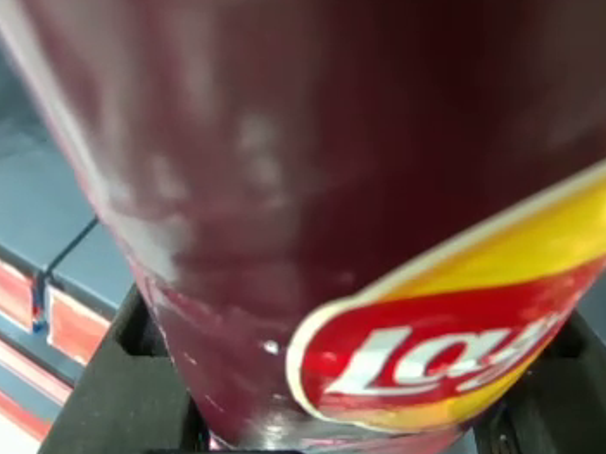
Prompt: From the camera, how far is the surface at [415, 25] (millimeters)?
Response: 32

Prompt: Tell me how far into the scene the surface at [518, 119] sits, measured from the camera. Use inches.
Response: 1.4

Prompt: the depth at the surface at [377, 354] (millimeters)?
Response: 57

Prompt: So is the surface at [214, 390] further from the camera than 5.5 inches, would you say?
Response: No.

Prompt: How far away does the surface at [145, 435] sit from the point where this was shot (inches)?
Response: 3.1

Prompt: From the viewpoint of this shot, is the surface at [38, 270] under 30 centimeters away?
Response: No.

